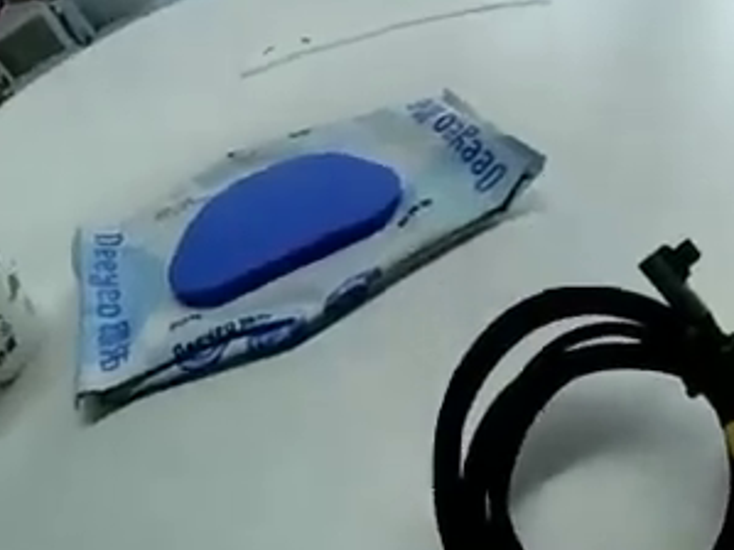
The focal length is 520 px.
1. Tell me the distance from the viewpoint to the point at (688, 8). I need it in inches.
17 in
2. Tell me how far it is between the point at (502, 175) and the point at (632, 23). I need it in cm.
30 cm
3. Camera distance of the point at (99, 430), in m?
0.19 m
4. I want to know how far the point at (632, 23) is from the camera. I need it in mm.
389 mm
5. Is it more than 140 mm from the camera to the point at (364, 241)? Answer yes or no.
Yes
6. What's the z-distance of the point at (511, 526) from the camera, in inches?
5 in
